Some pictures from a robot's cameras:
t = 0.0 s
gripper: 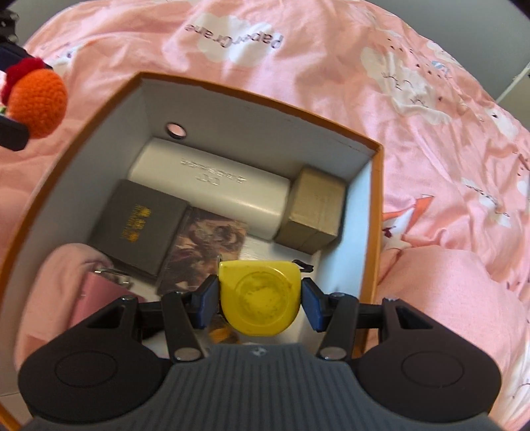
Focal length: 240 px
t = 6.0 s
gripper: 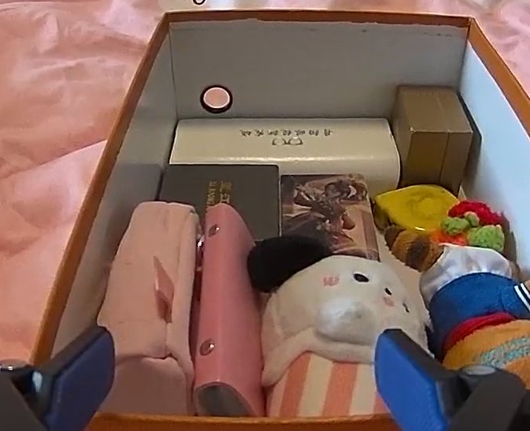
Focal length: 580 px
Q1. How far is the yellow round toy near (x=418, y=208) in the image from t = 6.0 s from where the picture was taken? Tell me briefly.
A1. 0.365 m.

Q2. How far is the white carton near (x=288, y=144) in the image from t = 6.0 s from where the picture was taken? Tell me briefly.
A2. Its depth is about 0.401 m.

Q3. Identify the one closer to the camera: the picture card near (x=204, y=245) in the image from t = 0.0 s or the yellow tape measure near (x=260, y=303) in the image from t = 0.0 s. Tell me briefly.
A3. Should be the yellow tape measure.

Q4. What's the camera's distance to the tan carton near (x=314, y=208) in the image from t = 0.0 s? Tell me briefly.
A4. It's about 0.202 m away.

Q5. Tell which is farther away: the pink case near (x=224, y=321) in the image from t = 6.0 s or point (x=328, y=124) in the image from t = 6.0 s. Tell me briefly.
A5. Point (x=328, y=124) in the image from t = 6.0 s is deeper.

